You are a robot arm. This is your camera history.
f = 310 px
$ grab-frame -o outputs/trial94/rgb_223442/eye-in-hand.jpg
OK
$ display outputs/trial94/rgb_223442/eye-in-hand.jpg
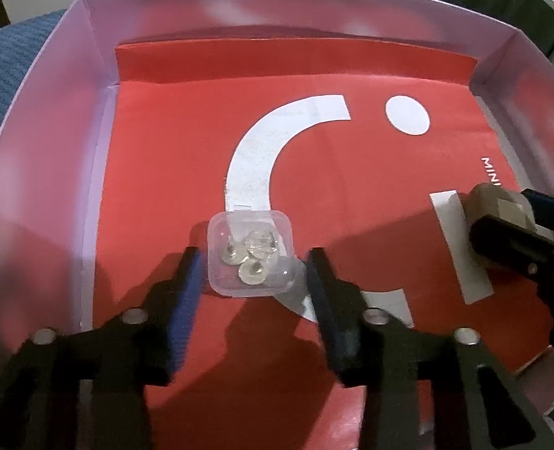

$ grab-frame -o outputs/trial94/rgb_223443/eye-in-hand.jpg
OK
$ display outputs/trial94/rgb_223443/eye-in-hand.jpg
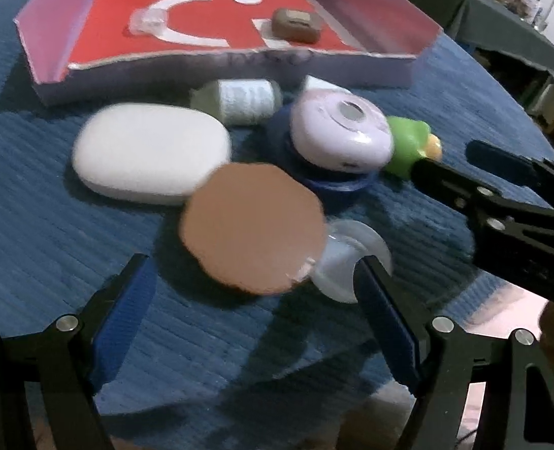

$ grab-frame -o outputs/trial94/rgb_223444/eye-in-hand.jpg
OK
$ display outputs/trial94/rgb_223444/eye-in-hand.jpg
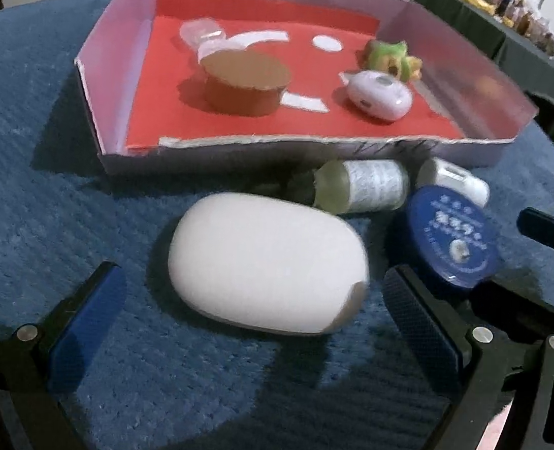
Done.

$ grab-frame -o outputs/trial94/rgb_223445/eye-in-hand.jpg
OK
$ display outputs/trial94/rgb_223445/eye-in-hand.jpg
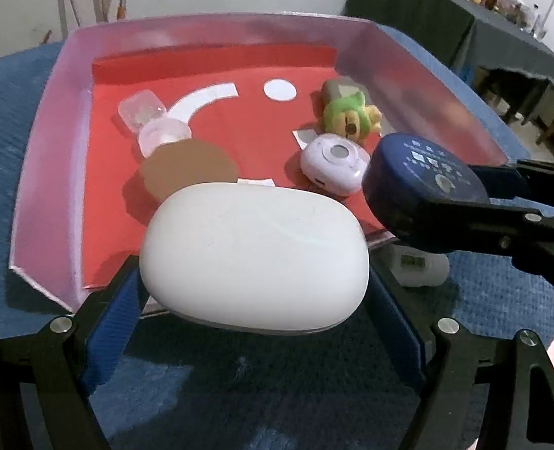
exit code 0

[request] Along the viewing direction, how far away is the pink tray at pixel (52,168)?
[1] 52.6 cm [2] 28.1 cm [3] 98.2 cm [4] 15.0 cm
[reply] 4
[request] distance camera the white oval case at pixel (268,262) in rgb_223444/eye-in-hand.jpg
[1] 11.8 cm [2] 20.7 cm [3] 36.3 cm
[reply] 1
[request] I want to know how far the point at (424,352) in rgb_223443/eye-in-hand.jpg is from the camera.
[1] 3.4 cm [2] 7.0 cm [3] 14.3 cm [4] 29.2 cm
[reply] 2
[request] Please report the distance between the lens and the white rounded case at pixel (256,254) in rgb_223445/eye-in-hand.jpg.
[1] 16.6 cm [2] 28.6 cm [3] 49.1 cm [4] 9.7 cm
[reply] 4
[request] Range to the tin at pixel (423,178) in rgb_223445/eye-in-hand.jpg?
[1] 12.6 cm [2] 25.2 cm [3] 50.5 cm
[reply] 1
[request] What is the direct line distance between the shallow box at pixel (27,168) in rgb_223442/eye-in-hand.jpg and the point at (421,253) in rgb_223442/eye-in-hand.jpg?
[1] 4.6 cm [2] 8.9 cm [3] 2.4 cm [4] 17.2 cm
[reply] 4
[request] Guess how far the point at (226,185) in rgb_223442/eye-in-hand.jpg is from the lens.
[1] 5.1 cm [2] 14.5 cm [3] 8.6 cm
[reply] 2
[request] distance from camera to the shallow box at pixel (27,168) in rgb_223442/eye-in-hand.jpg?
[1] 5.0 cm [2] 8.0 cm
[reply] 2
